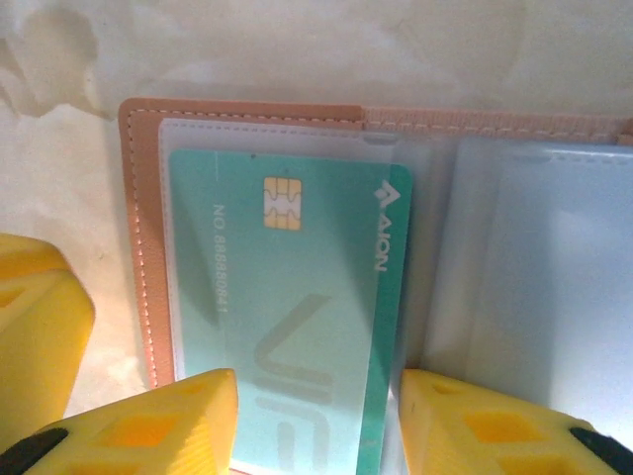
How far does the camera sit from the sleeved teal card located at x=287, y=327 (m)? 0.092 m
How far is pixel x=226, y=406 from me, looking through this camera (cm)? 8.3 cm
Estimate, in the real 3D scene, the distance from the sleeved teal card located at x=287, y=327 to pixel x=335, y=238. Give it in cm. 2.5 cm
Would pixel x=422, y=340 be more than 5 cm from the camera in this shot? yes
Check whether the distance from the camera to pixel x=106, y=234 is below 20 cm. yes
